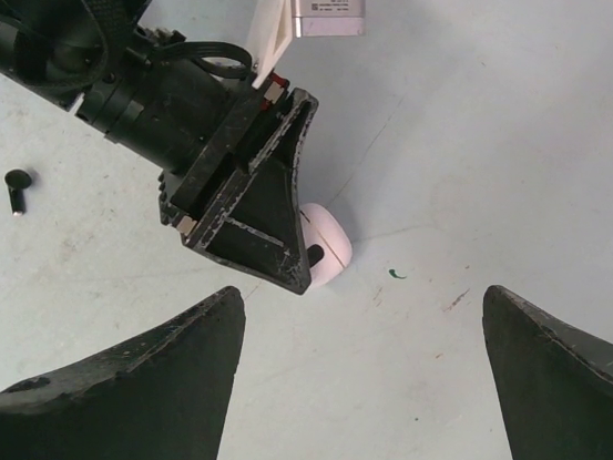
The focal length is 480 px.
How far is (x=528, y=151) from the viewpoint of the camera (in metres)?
0.34

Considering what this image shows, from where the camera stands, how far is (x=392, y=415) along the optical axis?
312 mm

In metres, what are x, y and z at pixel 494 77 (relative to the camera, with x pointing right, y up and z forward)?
(0.145, 0.118, 0.354)

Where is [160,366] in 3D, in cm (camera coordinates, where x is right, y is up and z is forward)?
(-2.7, -2.6, 9.3)

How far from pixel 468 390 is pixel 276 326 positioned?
5.41 inches

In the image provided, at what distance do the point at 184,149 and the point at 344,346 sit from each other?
16.6 cm

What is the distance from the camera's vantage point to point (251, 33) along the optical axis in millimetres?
268

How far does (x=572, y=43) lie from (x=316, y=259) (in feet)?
0.87

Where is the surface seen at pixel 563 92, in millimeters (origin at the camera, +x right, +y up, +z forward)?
(198, 106, 347)

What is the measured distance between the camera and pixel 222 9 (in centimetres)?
38.2

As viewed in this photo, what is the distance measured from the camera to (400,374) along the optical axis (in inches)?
12.47

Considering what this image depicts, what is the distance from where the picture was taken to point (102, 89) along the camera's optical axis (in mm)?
229

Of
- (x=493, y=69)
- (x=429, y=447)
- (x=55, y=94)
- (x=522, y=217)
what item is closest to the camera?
(x=55, y=94)

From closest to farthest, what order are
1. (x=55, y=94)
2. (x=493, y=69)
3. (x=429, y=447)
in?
(x=55, y=94)
(x=429, y=447)
(x=493, y=69)

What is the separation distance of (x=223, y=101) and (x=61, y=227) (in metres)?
0.18

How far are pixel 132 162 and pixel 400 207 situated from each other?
0.20 meters

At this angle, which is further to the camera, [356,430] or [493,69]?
[493,69]

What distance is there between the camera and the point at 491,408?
0.31m

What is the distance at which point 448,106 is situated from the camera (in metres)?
0.35

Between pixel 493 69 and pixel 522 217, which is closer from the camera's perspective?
pixel 522 217

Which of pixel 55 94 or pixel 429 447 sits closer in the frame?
pixel 55 94

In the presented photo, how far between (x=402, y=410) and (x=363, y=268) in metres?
0.10

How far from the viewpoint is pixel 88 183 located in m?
0.36
